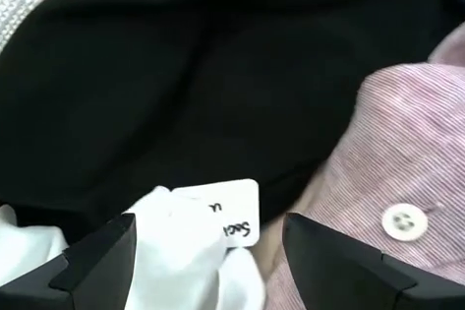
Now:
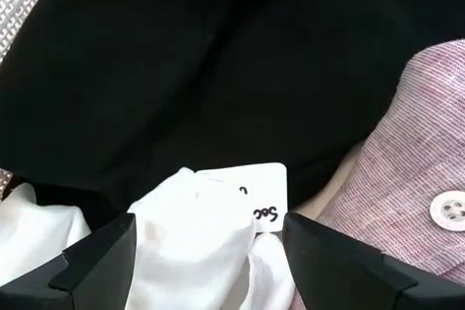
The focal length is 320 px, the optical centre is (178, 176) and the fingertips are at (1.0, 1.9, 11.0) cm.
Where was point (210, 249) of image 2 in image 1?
[185, 262]
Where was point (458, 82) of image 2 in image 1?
[404, 103]
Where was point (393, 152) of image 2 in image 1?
[352, 167]
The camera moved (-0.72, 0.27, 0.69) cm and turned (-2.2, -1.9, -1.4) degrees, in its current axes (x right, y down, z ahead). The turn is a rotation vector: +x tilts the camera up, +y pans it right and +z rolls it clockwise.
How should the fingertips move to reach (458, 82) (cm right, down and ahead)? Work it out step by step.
Same point in image 1: (404, 103)
Lens distortion: small
Without the rotation = (404, 103) rotated by (2.2, 1.9, 1.4) degrees = (424, 94)
Disparity in x = 424 − 458 = -34 px
Pixels from centre = 424 − 178 = 246 px
Depth = (focal length × move right − pixels from centre × move ahead) / disparity = (320 × (-0.72) − 246 × 0.69) / (-34) = (-230.4 − 169.74) / (-34) = -400.14 / (-34) = 11.8 cm
Right of the camera ≈ 10.5 cm
Down from the camera ≈ -3.5 cm
Offset = (right, down, depth) − fingertips = (10.5, -3.5, 11.8) − (1.0, 1.9, 11.0) = (9.5, -5.4, 0.8) cm
Between the fingers? no
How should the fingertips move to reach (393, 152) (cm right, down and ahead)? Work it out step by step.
Same point in image 1: (352, 167)
Lens distortion: small
Without the rotation = (352, 167) rotated by (2.2, 1.9, 1.4) degrees = (367, 159)
Disparity in x = 367 − 393 = -26 px
Pixels from centre = 367 − 178 = 189 px
Depth = (focal length × move right − pixels from centre × move ahead) / disparity = (320 × (-0.72) − 189 × 0.69) / (-26) = (-230.4 − 130.41) / (-26) = -360.81 / (-26) = 13.9 cm
Right of the camera = (x − centre x) × depth / focal length = (393 − 178) × 13.9 / 320 = 9.3 cm
Down from the camera = (y − centre y) × depth / focal length = (152 − 176) × 13.9 / 320 = -1.0 cm
Offset = (right, down, depth) − fingertips = (9.3, -1.0, 13.9) − (1.0, 1.9, 11.0) = (8.3, -2.9, 2.9) cm
Between the fingers? no
